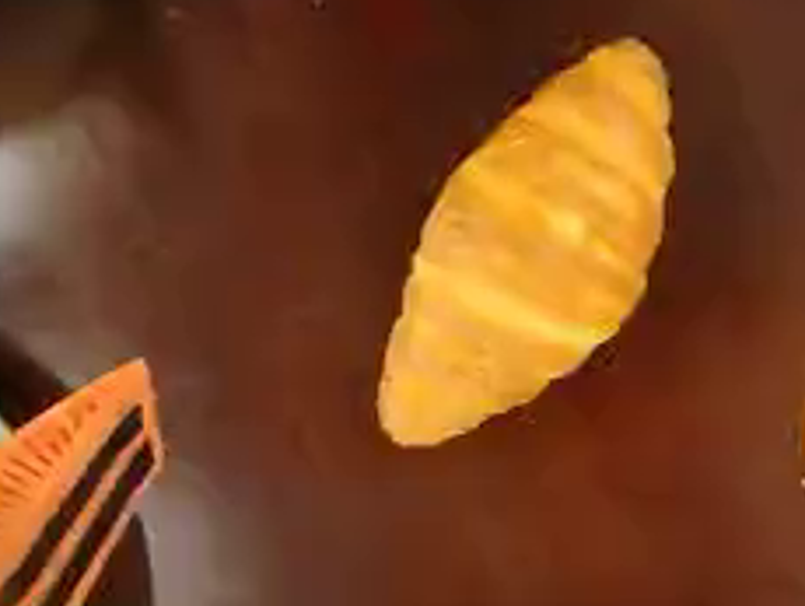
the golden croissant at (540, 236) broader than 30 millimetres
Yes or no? Yes.
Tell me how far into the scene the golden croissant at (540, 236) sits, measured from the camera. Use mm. Its depth is about 241 millimetres.
